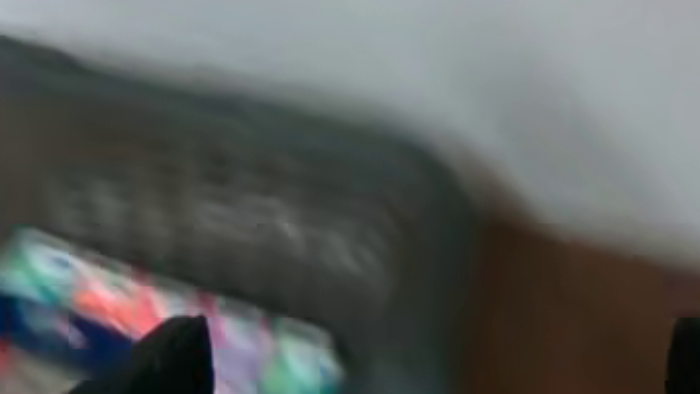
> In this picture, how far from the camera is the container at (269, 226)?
roughly 19.1 inches
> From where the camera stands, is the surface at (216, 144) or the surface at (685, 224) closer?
the surface at (216, 144)
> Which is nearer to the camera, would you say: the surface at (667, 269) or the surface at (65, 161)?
the surface at (65, 161)
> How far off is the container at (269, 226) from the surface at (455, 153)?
roughly 9.8 inches
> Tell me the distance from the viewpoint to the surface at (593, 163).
roughly 24.2 inches
